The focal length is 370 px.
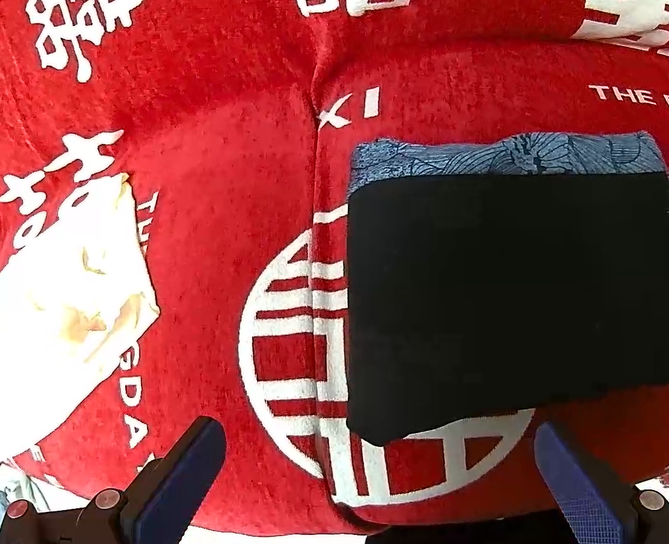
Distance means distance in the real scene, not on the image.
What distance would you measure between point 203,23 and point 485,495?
58.6 cm

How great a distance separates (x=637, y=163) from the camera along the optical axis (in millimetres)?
219

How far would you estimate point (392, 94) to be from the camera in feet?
1.32

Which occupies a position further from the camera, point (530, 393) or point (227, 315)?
point (227, 315)

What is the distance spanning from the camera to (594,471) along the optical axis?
6.7 centimetres

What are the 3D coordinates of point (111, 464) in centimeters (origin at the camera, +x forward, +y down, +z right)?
(34.7, 21.5, -27.4)

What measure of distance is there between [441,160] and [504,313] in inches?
4.66

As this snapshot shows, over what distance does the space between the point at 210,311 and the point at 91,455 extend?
0.843ft

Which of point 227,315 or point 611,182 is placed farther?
point 227,315

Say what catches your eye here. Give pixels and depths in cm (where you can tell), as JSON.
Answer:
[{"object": "folded cream cloth", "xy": [54, 315]}, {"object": "red sofa cover", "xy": [207, 189], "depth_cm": 41.8}, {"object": "black pants", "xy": [521, 297], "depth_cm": 22.6}]

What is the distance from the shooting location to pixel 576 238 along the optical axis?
22.5 cm

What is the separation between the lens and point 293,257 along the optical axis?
361 millimetres

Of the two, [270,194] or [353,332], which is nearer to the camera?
[353,332]

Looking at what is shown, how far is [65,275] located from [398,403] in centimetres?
47.0

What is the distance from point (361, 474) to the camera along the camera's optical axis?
0.29 metres

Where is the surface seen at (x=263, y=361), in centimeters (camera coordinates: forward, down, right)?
(33.3, 8.0, -6.6)

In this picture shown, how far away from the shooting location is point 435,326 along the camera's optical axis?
23.5 centimetres

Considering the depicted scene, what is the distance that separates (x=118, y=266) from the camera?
1.339ft
